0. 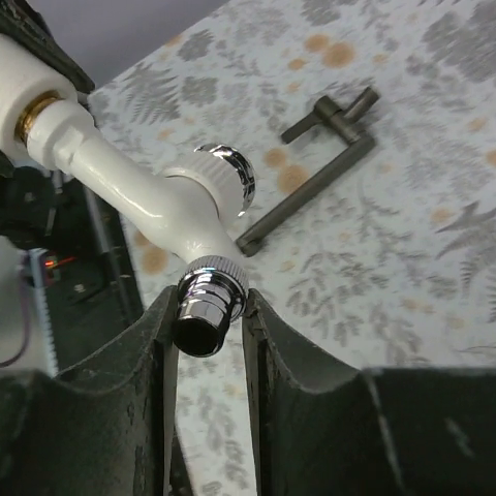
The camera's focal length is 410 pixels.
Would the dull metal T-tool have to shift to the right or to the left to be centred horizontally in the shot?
left
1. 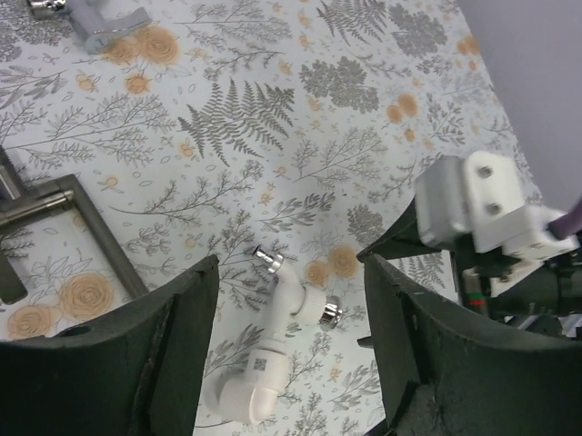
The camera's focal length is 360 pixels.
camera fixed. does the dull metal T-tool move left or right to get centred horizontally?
right
